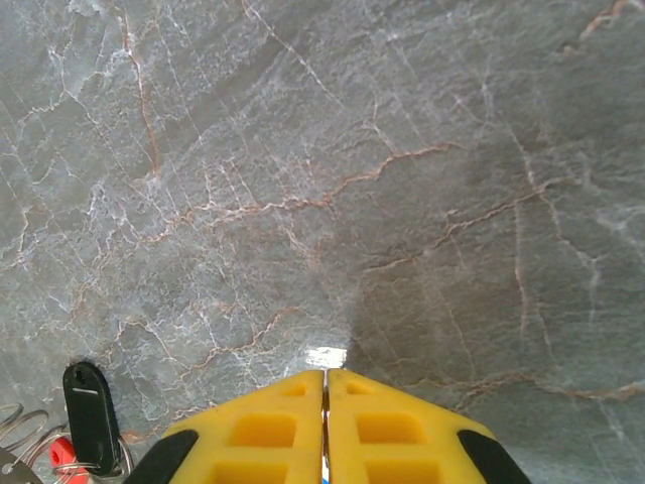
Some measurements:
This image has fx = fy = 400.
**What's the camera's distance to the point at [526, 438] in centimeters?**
8.4cm

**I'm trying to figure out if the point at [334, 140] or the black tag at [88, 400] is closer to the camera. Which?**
The point at [334, 140]

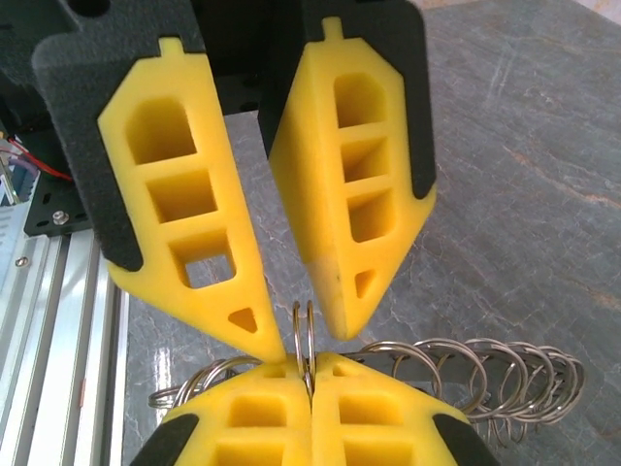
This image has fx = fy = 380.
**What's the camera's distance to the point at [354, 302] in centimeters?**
8.3cm

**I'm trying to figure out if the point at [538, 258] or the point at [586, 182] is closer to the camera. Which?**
The point at [538, 258]

